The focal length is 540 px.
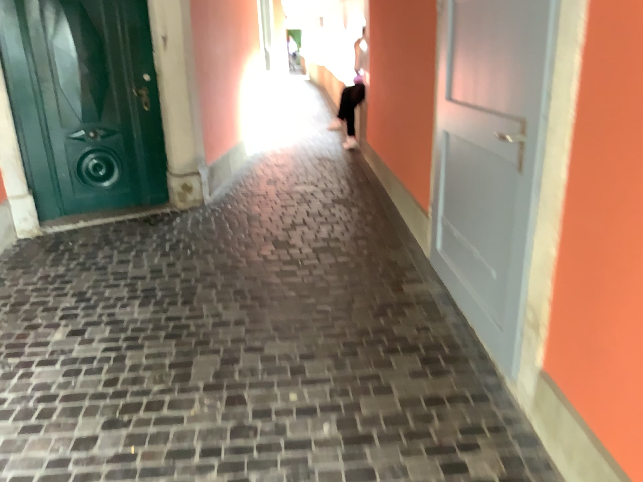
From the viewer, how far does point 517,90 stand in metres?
2.06

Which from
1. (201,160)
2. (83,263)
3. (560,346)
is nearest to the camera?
(560,346)

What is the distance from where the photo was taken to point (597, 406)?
1.61 m

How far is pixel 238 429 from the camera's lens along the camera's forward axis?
2072 millimetres

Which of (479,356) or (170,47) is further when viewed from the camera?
(170,47)

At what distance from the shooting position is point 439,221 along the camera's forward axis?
326cm

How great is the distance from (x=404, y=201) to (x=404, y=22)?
138 cm

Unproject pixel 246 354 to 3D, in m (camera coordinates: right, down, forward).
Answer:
(-0.33, 0.54, 2.57)

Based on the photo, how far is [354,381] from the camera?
2.36 meters

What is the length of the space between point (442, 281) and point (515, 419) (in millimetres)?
1206

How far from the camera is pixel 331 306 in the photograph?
3004mm

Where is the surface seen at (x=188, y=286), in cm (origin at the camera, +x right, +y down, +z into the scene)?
(-78, 28, 330)

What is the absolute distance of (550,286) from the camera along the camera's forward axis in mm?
1872

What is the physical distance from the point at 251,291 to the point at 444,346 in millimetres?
1201

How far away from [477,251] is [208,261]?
1855mm

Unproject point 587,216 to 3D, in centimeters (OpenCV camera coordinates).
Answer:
(82, -8, 163)

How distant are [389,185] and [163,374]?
9.73 feet

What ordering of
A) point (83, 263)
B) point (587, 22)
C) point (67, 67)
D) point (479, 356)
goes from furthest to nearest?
point (67, 67) → point (83, 263) → point (479, 356) → point (587, 22)

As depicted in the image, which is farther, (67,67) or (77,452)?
(67,67)

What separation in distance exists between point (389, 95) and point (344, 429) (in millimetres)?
3371

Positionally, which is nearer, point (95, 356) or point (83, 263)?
point (95, 356)

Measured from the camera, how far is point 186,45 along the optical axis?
14.1 feet

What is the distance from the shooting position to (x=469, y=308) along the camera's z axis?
2.72 metres
